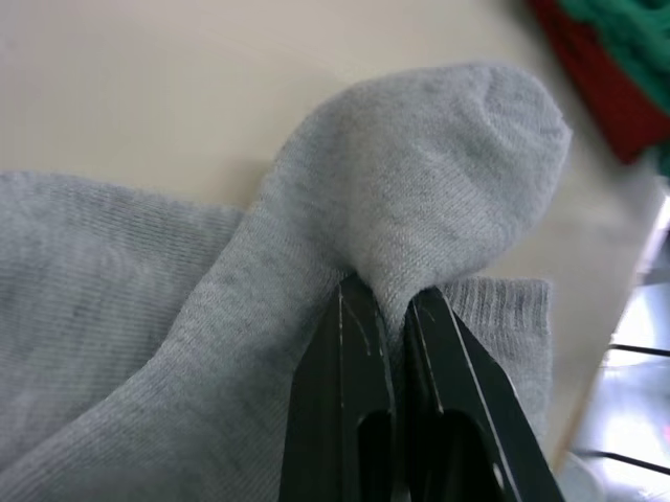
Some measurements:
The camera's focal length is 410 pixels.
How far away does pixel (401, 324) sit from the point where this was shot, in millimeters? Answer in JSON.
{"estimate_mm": 74}
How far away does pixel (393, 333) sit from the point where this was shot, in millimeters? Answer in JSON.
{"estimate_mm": 73}
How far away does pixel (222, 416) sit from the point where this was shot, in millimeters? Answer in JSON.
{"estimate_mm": 78}
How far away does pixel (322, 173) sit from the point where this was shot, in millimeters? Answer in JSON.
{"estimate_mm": 99}
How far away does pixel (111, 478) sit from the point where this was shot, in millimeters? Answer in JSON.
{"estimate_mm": 67}
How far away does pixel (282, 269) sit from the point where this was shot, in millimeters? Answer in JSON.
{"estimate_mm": 93}
